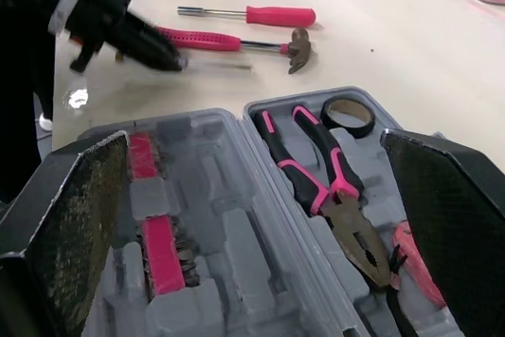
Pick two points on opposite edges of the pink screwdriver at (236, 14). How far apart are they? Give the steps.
Physical span ≈ 17.2 cm
Edge pixels: (177, 11), (315, 18)
Span in pixels = √((315 - 177)² + (18 - 11)²) = 138 px
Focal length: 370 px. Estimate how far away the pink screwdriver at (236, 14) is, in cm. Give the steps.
Distance = focal length × physical span / span in pixels = 370 × 17.2 / 138 = 46.1 cm
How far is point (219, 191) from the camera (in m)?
0.25
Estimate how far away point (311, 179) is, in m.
0.25
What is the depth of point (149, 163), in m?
0.26
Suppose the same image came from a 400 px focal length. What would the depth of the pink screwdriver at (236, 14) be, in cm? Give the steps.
Distance = focal length × physical span / span in pixels = 400 × 17.2 / 138 = 49.9 cm
